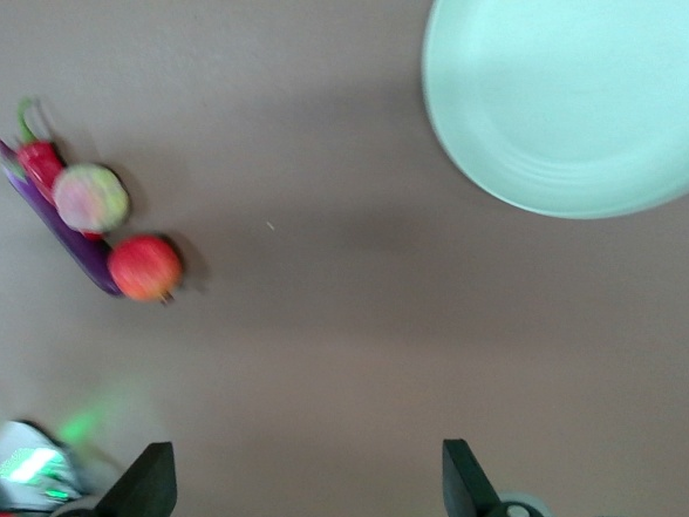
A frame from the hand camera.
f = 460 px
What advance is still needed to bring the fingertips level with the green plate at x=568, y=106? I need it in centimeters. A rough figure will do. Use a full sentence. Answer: Ignoring sideways offset, the green plate at x=568, y=106 is ahead of the fingertips along the tool axis by 19 cm.
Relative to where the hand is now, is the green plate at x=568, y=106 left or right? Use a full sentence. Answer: The green plate at x=568, y=106 lies to the gripper's right.
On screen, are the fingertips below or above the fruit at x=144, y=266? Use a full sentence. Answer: In the photo, the fingertips are below the fruit at x=144, y=266.
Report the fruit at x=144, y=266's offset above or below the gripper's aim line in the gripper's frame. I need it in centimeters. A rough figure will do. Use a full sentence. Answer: For the arm to point straight at the fruit at x=144, y=266, its up/down shift in the gripper frame is 4 cm up.
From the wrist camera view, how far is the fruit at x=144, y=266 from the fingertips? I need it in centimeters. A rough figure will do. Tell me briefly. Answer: Distance from the fingertips to the fruit at x=144, y=266: 42 cm.
